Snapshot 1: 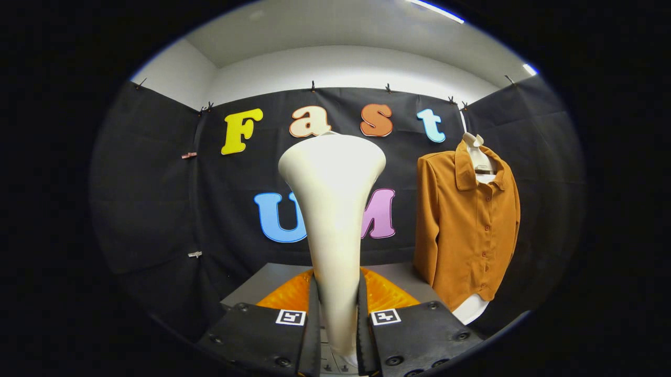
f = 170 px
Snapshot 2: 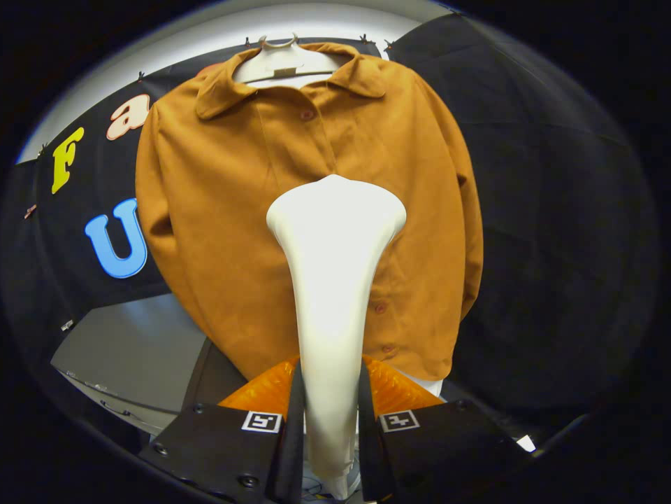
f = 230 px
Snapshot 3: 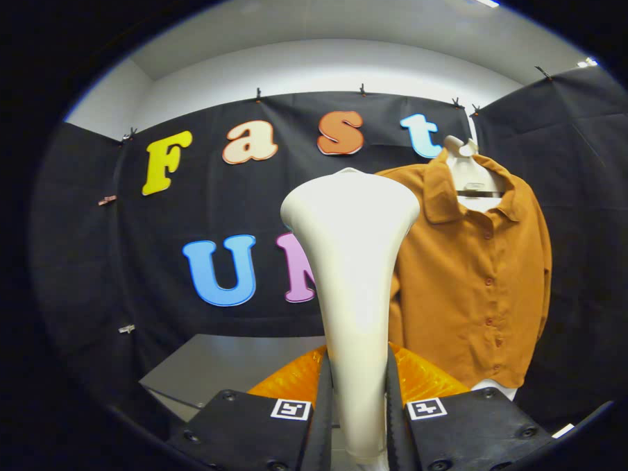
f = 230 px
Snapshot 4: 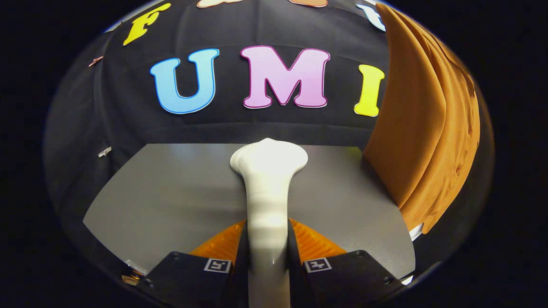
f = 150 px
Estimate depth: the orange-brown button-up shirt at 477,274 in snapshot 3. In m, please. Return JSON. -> {"value_m": 0.327}
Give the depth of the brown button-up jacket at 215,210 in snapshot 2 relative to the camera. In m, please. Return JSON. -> {"value_m": 0.222}
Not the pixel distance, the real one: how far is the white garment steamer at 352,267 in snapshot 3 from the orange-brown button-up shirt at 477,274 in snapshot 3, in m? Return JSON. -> {"value_m": 0.352}
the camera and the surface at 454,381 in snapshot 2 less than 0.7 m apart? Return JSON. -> {"value": false}
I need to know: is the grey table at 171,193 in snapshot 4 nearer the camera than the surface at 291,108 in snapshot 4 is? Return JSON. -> {"value": true}
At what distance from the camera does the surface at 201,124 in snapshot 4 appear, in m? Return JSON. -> {"value_m": 0.607}
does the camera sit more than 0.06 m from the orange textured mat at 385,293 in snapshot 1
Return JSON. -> {"value": true}
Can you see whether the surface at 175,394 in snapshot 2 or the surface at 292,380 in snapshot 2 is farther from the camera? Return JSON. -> {"value": "surface at 175,394 in snapshot 2"}
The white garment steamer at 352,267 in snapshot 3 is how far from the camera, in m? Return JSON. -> {"value_m": 0.113}
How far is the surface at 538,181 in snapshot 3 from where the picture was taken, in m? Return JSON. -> {"value_m": 0.579}
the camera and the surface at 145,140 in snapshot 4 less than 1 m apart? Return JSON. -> {"value": true}
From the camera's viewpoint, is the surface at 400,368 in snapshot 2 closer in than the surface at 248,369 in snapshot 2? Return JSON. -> {"value": false}
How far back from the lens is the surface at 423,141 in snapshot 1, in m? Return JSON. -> {"value_m": 0.955}
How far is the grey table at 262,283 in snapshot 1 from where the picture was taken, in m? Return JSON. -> {"value_m": 0.421}
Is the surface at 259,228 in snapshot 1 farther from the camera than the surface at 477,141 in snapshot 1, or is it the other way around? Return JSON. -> {"value": "surface at 259,228 in snapshot 1"}
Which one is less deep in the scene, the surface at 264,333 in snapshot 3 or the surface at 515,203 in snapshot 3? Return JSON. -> {"value": "surface at 515,203 in snapshot 3"}
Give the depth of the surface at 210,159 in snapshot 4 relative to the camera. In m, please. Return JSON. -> {"value_m": 0.258}
